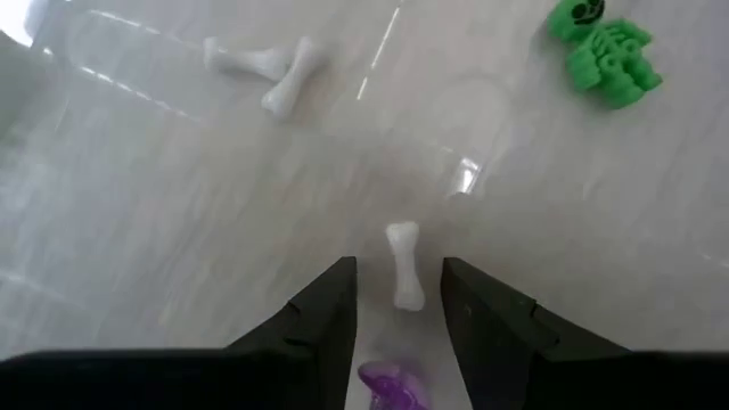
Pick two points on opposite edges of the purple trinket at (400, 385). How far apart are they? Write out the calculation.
Real size: about 1.6 cm
Endpoints: (366, 385), (423, 385)
Size in pixels = 423 - 366 = 57 px
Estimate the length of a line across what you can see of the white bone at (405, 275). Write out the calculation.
Real size: about 2.5 cm
Endpoints: (401, 223), (408, 310)
Size in pixels = sqrt((408 - 401)^2 + (310 - 223)^2) = 87 px
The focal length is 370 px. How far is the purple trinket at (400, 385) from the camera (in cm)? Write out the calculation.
Depth = focal length * real size / size in pixels = 370 * 1.6 / 57 = 10.4 cm
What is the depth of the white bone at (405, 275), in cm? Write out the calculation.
Depth = focal length * real size / size in pixels = 370 * 2.5 / 87 = 10.6 cm
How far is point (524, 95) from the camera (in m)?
0.10
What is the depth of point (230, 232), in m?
0.11
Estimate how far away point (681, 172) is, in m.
0.10
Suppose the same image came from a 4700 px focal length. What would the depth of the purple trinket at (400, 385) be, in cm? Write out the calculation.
Depth = focal length * real size / size in pixels = 4700 * 1.6 / 57 = 131.9 cm
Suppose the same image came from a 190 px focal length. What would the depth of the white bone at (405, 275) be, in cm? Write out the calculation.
Depth = focal length * real size / size in pixels = 190 * 2.5 / 87 = 5.5 cm
